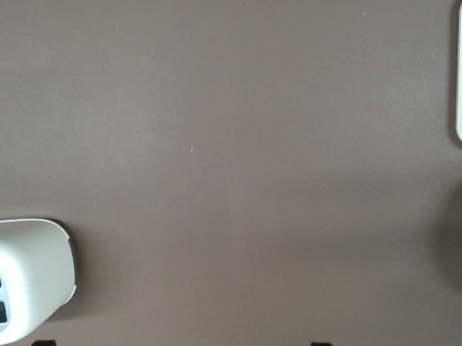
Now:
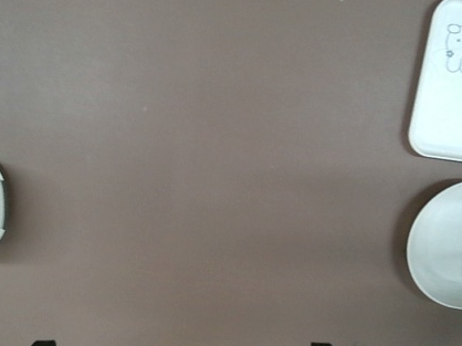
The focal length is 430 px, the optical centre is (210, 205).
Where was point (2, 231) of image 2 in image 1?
[75, 286]
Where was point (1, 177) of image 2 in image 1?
[68, 236]
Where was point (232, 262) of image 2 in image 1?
[299, 285]
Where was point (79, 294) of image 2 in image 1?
[154, 338]
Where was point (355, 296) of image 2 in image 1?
[431, 302]
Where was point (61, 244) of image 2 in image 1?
[131, 292]
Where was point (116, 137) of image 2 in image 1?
[169, 181]
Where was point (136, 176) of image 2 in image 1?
[193, 215]
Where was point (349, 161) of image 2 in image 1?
[400, 167]
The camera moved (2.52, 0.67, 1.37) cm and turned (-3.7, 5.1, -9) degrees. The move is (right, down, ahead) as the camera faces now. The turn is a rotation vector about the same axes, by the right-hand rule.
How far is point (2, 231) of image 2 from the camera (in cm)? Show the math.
In image 1: (75, 286)
Lens distortion: small
Corrected for the turn = (75, 286) rotated by (3.7, -5.1, 9) degrees = (24, 234)
Parallax in x = 24 - 2 = 22 px
Pixels from centre = 24 - 210 = -186 px
Depth = (focal length * move right - pixels from centre * move ahead) / parallax = (430 * 2.52 - (-186) * 1.37) / 22 = (1083.6 - (-254.82)) / 22 = 1338.42 / 22 = 60.8 cm
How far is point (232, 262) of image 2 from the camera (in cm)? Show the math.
In image 1: (299, 285)
Lens distortion: small
Corrected for the turn = (299, 285) rotated by (3.7, -5.1, 9) degrees = (248, 265)
Parallax in x = 248 - 232 = 16 px
Pixels from centre = 248 - 210 = 38 px
Depth = (focal length * move right - pixels from centre * move ahead) / parallax = (430 * 2.52 - 38 * 1.37) / 16 = (1083.6 - 52.06) / 16 = 1031.54 / 16 = 64.5 cm
